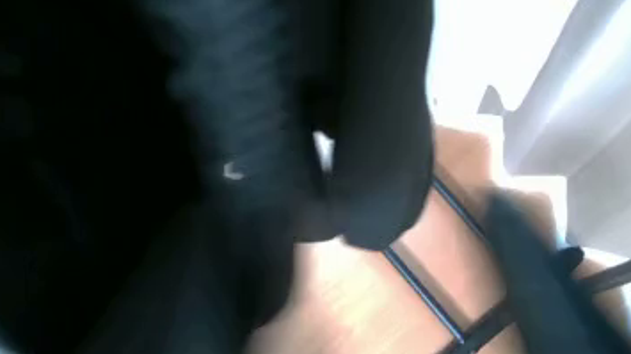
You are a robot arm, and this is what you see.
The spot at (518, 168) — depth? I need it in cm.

around 106.0 cm

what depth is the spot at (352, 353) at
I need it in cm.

around 104.2 cm

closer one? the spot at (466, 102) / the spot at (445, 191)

the spot at (466, 102)

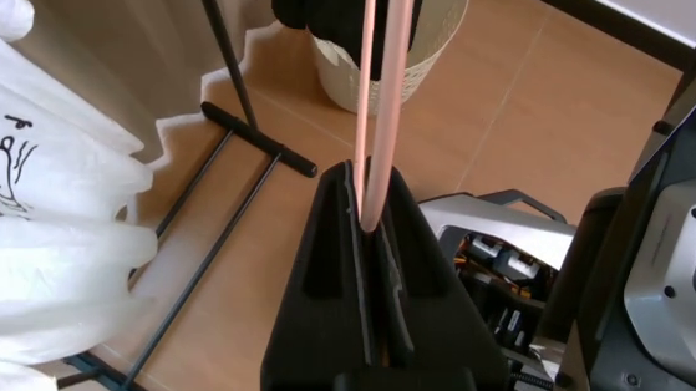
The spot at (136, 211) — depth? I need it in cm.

around 112.5 cm

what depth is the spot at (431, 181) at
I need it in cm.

around 122.6 cm

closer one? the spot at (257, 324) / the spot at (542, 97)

the spot at (257, 324)

